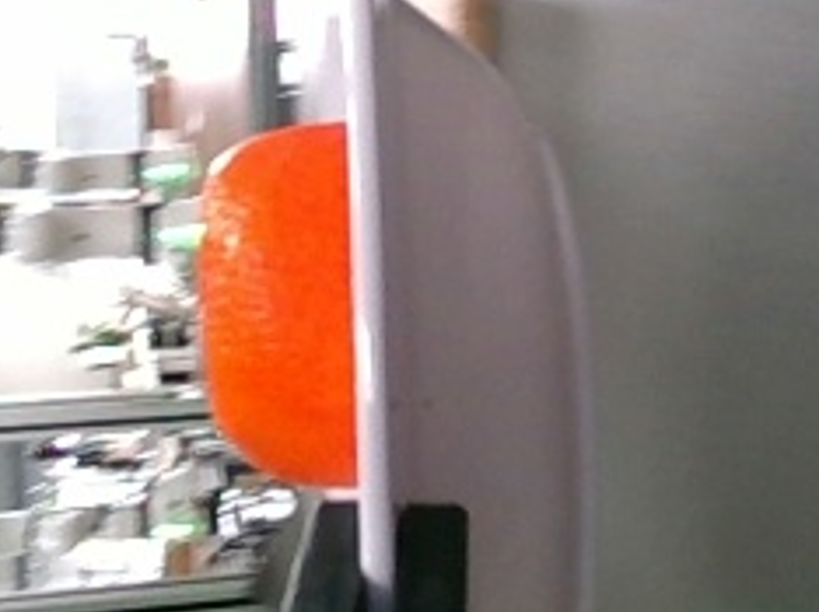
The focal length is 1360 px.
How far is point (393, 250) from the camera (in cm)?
16.5
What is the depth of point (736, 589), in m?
0.440
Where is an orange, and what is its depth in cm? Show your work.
Position in the image: (274, 204)
Edges: (271, 135), (281, 478)
Apparent size = sqrt((281 - 271)^2 + (478 - 135)^2) = 343 px
True size: about 5.8 cm
Depth = focal length * true size / apparent size = 1360 * 5.8 / 343 = 23.0 cm
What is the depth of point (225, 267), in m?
0.225
